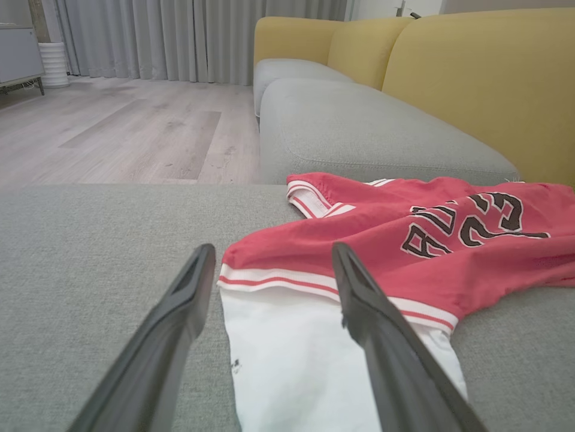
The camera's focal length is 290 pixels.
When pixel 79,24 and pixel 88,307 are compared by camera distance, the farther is pixel 79,24.
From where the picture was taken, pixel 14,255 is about 226 mm away.
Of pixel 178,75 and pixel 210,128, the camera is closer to pixel 210,128.
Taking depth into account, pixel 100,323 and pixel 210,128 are 1814 mm apart.
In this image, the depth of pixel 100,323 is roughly 174 mm.
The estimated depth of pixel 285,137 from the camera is 711 mm.
